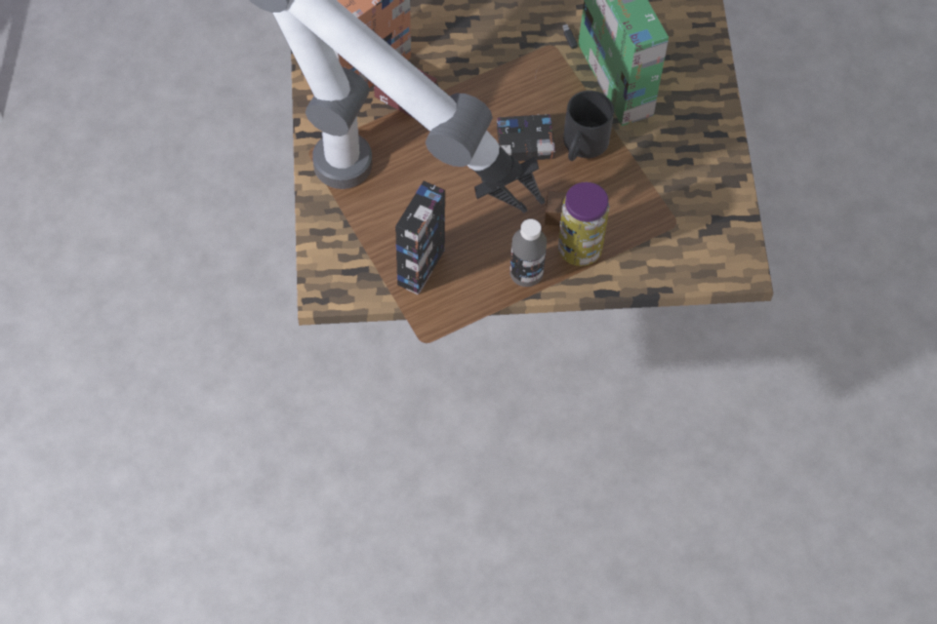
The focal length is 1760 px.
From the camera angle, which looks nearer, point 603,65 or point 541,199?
point 541,199

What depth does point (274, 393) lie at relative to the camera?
364.7 centimetres

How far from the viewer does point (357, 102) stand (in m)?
2.744

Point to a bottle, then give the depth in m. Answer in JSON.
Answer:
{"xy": [528, 254], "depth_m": 2.733}

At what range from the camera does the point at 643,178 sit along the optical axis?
9.585 ft

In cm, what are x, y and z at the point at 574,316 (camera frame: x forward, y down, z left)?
(374.6, 0.9, -22.6)

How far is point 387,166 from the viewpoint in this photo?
9.593ft

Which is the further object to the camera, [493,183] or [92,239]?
[92,239]

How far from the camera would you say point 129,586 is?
11.295ft

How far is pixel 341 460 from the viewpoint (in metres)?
3.578

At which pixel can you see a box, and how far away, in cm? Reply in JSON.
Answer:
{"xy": [625, 54], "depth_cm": 283.2}

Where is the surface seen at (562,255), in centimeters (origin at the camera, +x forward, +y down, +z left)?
(283.5, -9.1, -15.2)

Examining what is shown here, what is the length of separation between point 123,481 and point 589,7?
138.2 cm

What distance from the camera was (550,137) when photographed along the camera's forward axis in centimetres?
292.2

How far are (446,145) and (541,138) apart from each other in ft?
1.225

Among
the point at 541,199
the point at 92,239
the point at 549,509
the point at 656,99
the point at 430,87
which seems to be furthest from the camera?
the point at 92,239

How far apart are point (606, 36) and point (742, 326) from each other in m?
1.041

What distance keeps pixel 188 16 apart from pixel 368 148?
1.368 metres

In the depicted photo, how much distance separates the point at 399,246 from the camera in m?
2.701
